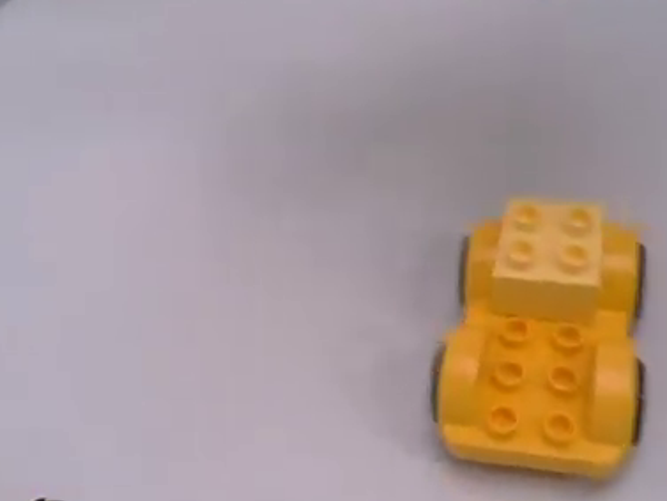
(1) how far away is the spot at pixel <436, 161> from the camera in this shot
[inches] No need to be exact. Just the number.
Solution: 12
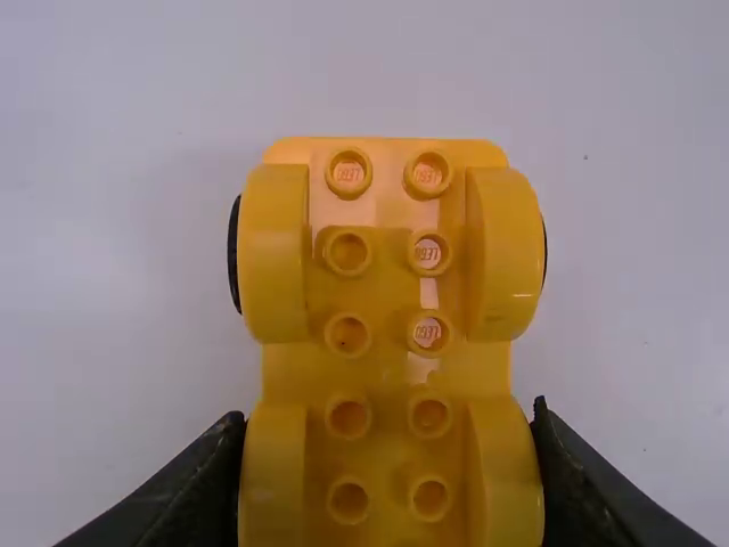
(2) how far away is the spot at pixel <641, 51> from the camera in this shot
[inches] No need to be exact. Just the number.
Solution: 5
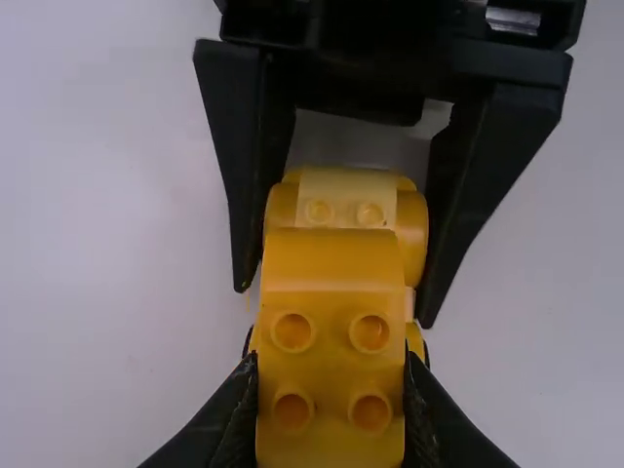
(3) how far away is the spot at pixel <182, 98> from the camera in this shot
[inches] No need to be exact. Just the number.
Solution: 7
